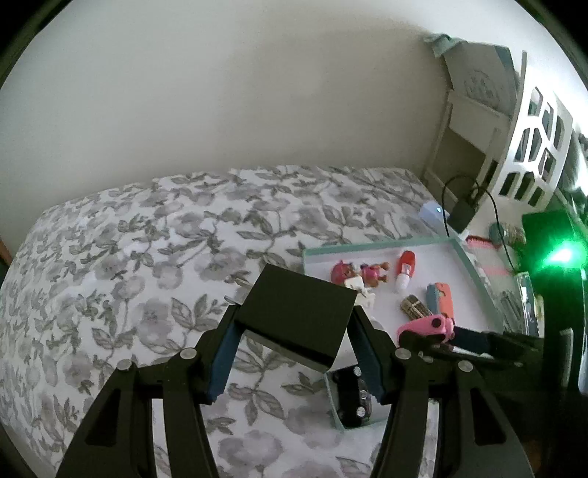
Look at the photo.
closer to camera (pixel x=249, y=154 vs pixel x=235, y=262)	pixel x=235, y=262
distance camera to pixel x=208, y=267	32.1 cm
direct distance pixel x=351, y=309–pixel x=208, y=267	26.5 cm
distance from pixel x=235, y=262 to pixel x=249, y=154	33.0 cm
distance from camera to pixel x=351, y=309	10.7 cm
depth of pixel x=126, y=212	40.3 cm
pixel x=237, y=116 depth (from camera)	45.1 cm
